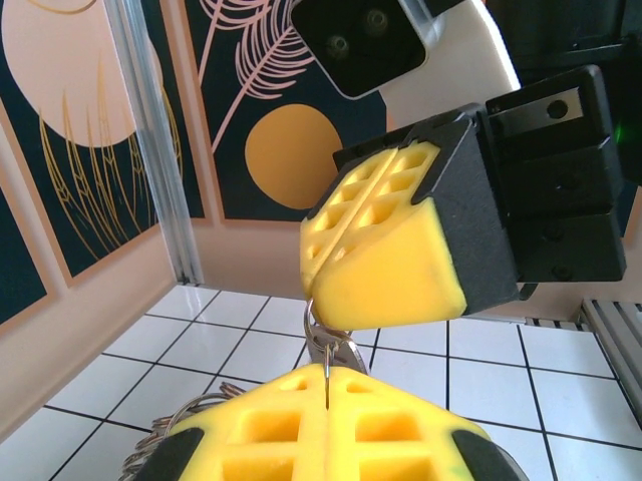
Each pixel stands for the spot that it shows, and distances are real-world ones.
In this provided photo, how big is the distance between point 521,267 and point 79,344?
644 mm

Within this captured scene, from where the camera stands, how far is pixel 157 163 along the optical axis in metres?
0.72

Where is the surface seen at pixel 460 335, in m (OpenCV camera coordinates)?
(0.208, 0.136, 0.581)

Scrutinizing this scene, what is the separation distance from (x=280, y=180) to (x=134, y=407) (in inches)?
16.17

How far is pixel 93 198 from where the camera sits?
60.9 cm

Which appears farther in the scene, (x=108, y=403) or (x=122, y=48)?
(x=122, y=48)

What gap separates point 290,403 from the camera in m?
0.07

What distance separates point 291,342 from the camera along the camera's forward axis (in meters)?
0.59

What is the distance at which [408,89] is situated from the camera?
0.16m

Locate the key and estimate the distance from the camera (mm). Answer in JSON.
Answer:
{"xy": [346, 353], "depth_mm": 111}

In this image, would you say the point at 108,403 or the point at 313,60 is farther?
the point at 313,60

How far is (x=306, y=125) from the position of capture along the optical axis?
64.3 cm

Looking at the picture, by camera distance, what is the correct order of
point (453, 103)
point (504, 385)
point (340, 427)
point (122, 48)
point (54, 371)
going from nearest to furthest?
point (340, 427) → point (453, 103) → point (504, 385) → point (54, 371) → point (122, 48)

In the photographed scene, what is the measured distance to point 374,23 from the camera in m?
0.14

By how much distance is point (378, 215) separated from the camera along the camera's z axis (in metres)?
0.12

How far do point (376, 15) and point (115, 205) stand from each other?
0.63 metres

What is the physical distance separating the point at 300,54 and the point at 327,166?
6.95 inches

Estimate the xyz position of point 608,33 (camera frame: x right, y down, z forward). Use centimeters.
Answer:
(12.6, -9.1, 17.2)
